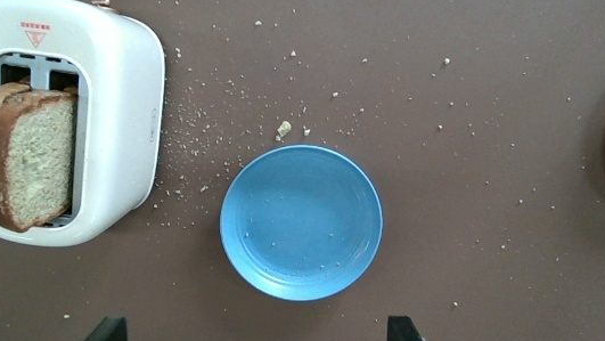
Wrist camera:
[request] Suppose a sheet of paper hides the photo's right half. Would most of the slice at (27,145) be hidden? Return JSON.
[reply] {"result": "no"}
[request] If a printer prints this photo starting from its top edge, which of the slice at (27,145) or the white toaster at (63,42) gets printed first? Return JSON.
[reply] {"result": "the white toaster"}
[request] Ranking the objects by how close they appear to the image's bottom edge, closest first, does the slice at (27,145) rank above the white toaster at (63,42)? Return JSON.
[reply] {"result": "yes"}
